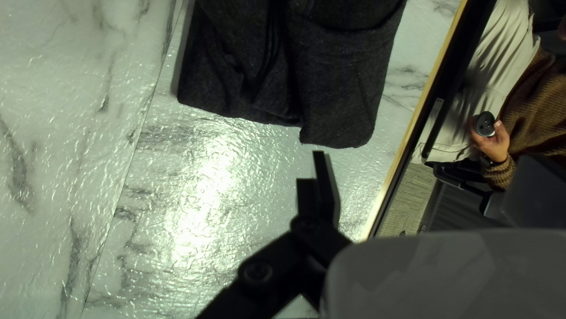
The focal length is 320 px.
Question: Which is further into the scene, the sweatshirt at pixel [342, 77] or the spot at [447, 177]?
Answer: spot at [447, 177]

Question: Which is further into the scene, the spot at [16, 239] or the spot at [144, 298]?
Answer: spot at [144, 298]

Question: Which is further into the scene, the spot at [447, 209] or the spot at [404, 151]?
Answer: spot at [447, 209]

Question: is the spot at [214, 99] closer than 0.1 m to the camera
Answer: No

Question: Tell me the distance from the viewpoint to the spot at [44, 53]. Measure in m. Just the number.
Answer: 0.21

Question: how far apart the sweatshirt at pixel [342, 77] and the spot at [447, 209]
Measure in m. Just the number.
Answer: 2.01

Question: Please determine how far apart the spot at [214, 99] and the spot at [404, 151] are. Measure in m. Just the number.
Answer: 0.30

